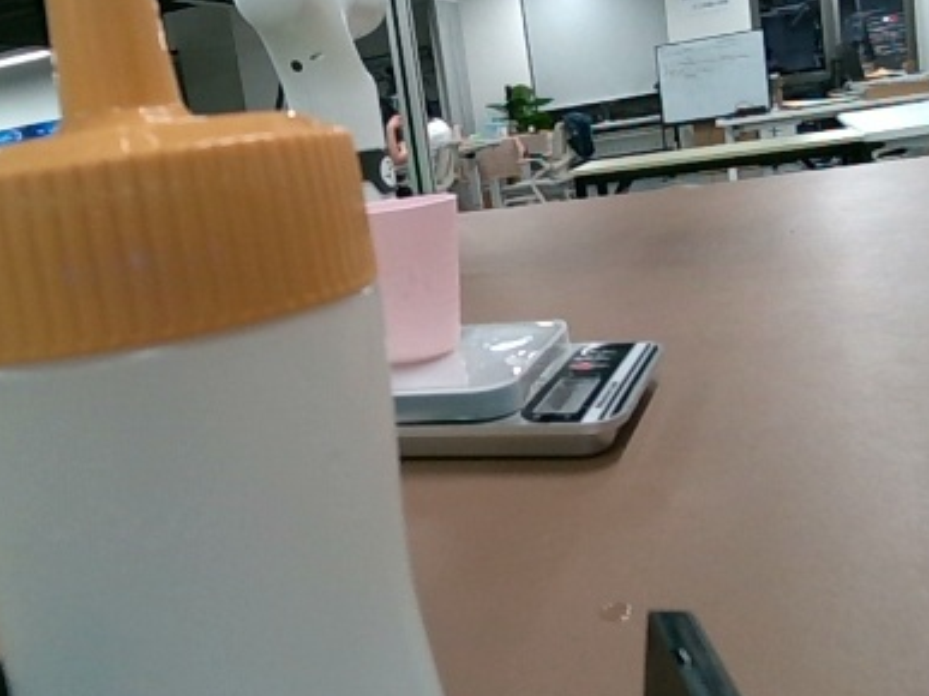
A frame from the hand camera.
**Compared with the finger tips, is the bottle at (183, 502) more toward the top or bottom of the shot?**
top

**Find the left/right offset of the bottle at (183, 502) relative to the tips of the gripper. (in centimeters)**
1.7cm left

